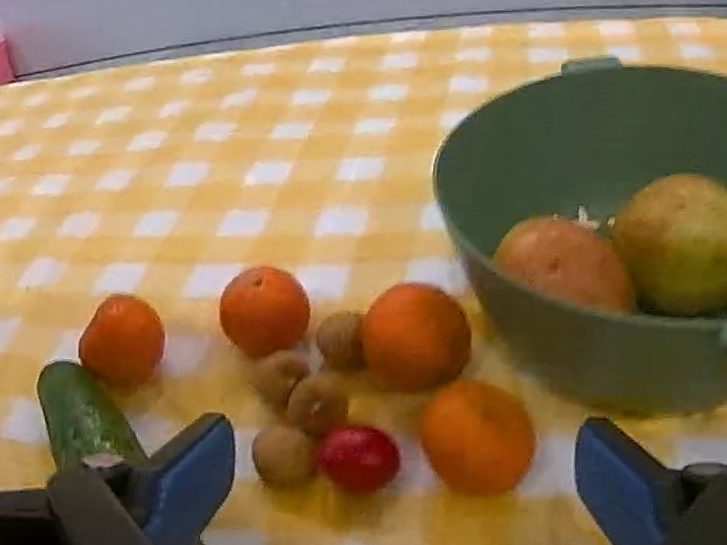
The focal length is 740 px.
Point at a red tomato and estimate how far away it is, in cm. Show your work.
Pixel: (360, 459)
Edges: (333, 432), (385, 484)
Size in the image = sqrt((385 - 333)**2 + (484 - 432)**2) = 74 px
Actual size ~ 2.9 cm
Distance = focal length * actual size / size in the image = 740 * 2.9 / 74 = 29.0 cm
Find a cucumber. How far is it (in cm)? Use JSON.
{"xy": [86, 424], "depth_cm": 28.3}
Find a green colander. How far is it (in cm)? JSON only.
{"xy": [567, 144], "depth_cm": 38.4}
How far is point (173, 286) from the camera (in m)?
0.404
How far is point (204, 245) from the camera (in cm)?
43.4
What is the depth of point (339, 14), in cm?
181.3
